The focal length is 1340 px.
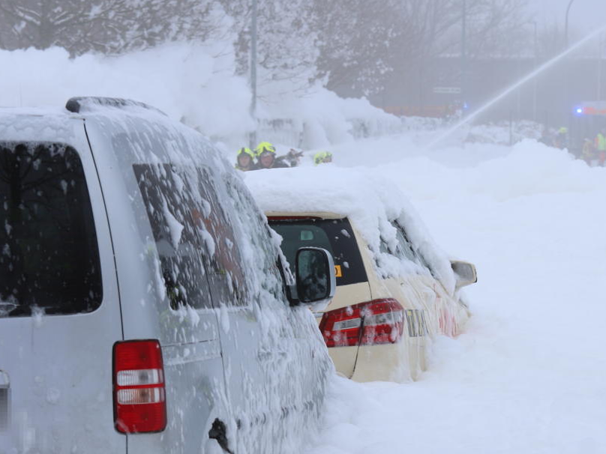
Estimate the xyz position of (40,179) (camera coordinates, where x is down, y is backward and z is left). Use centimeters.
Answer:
(-14, -389, 74)

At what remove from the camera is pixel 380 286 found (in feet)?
24.2

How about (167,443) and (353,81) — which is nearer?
(167,443)

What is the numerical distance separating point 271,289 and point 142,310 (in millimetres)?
1368

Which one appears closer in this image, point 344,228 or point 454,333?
point 344,228

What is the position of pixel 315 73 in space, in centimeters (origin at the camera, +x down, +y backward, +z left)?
(-629, -5532, -51)

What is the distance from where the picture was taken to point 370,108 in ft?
224

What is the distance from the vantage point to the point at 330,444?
5.55 metres

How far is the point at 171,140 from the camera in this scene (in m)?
4.57

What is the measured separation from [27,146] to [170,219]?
0.51m

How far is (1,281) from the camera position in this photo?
3.84 m

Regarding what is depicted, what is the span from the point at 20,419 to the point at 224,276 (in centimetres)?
97

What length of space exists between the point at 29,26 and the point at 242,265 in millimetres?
32216

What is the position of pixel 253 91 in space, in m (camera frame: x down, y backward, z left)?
(-3.28, -32.81, 1.20)

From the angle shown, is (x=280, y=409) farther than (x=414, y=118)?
No

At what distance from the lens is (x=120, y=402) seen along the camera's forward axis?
3.86m

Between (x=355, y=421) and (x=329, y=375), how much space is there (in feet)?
0.75

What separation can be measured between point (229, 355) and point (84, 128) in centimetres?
91

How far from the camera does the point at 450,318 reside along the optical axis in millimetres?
9222

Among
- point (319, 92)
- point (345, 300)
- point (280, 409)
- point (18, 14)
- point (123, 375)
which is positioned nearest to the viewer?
point (123, 375)

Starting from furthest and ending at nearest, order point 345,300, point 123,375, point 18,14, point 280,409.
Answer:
point 18,14, point 345,300, point 280,409, point 123,375

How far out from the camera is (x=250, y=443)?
460 centimetres

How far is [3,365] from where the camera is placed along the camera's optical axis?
3.80 meters
